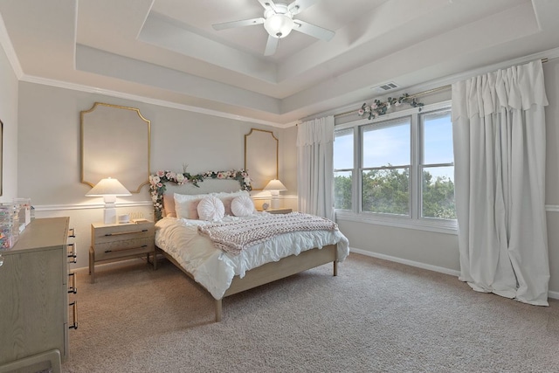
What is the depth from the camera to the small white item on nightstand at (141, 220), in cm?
366.6
